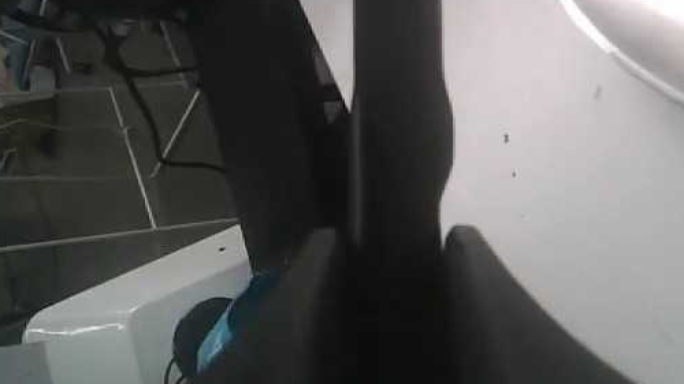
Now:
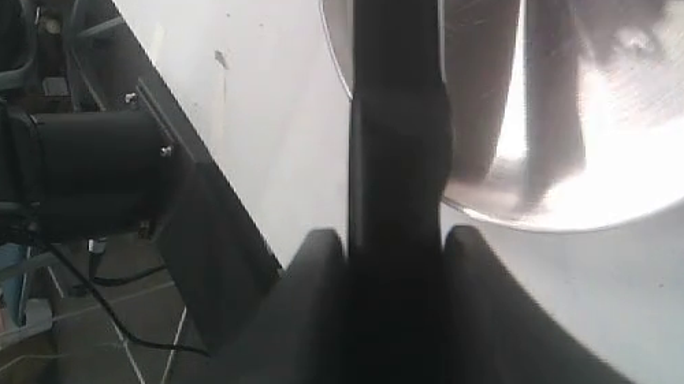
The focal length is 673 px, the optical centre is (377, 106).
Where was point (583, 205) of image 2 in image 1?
out of view
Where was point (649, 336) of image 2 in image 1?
out of view
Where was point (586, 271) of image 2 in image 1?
out of view
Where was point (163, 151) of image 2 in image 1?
out of view
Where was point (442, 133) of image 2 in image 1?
moved
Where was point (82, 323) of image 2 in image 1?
[84, 100]
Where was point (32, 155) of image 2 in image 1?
out of view
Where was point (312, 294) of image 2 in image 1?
on the gripper
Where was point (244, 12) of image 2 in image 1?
out of view
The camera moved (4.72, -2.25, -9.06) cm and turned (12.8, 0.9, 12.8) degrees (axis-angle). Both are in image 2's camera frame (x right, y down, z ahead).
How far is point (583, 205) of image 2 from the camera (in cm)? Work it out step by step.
Same point in image 1: out of view, so can't triangulate
Depth ≈ 25.9 cm
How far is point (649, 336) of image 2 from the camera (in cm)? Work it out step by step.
Same point in image 1: out of view, so can't triangulate
Depth ≈ 24.6 cm
